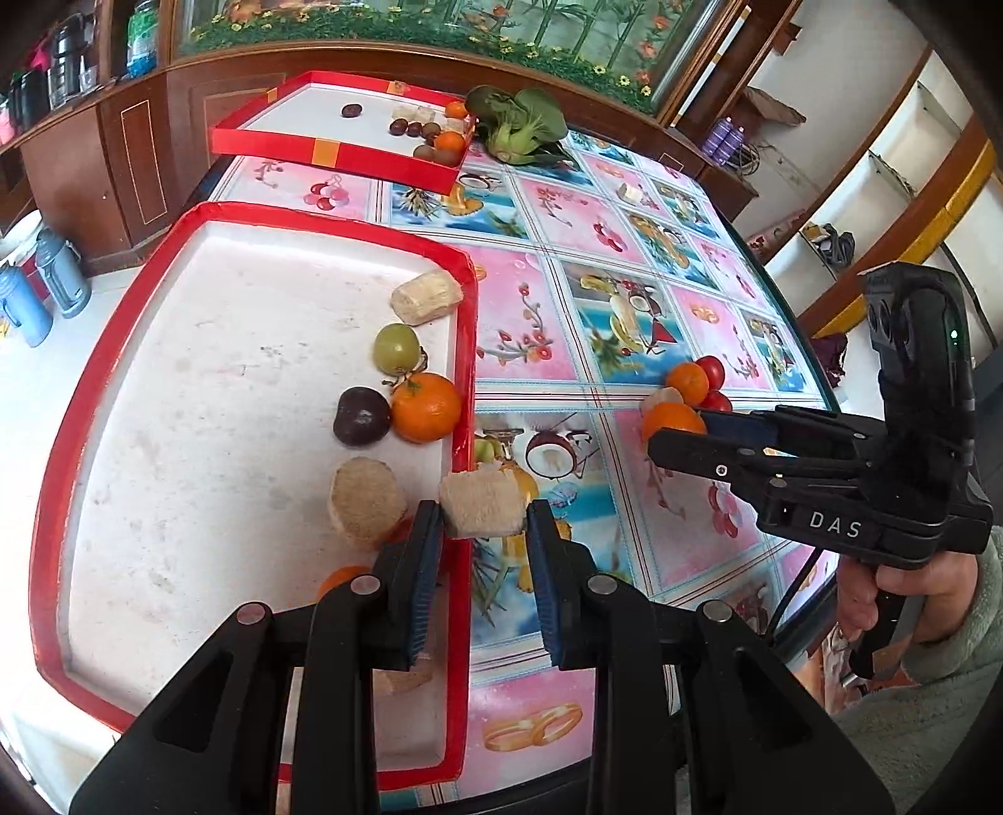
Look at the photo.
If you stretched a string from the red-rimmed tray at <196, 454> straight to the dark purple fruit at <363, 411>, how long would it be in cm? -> ~9.0 centimetres
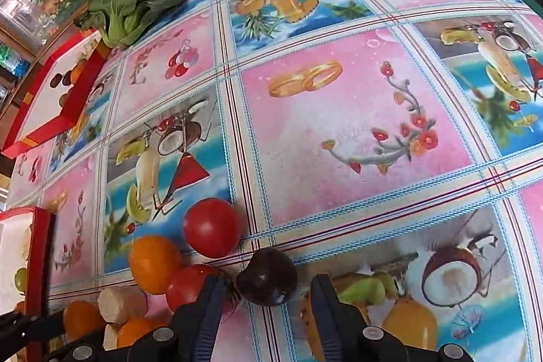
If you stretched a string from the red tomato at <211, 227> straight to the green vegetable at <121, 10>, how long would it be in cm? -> ~33.5 centimetres
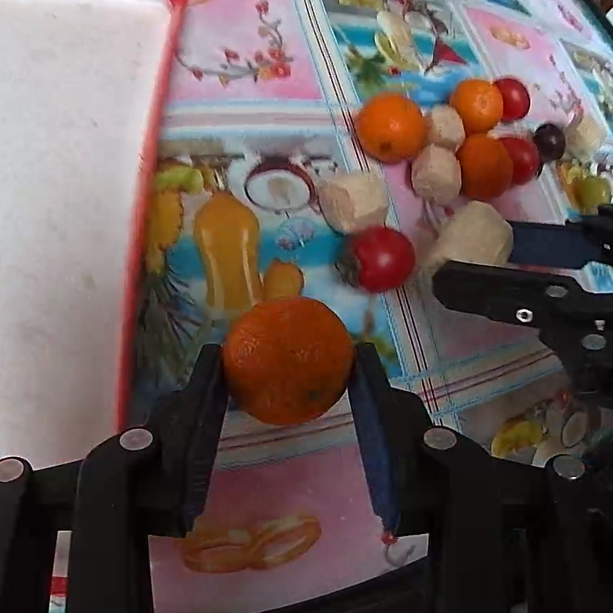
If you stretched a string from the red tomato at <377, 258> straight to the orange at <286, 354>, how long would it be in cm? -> ~8.2 centimetres
